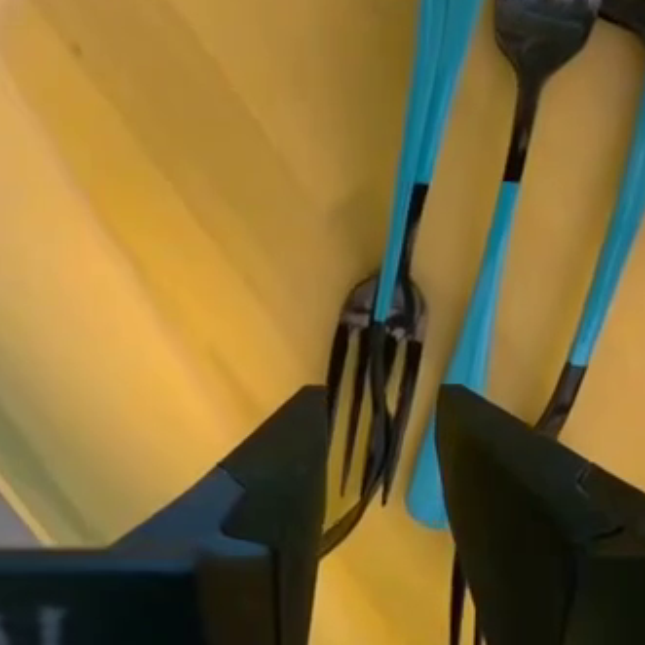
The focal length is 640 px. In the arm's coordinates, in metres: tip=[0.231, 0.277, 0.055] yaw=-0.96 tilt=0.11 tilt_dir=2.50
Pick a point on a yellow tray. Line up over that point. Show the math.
Yellow tray: at (69, 149)
Spot straight below the gripper: (401, 308)
Gap right in the image ≈ -0.080 m
Gap up in the image ≈ 0.037 m
Image right, in the arm's axes = (cos(yaw), sin(yaw)) = (cos(-0.96), sin(-0.96)) = (0.574, -0.819)
Image up, in the arm's axes = (-sin(yaw), cos(yaw)) = (0.819, 0.574)
Move = gap right * image right + gap up * image up = -0.080 * (0.574, -0.819) + 0.037 * (0.819, 0.574) = (-0.016, 0.087) m
Target = tip + move = (0.231, 0.277) + (-0.016, 0.087) = (0.215, 0.364) m
Distance to move = sqrt((-0.016)^2 + 0.087^2) = 0.088 m
Lined up before moving (within 0.02 m)? 0.088 >= 0.02, so no
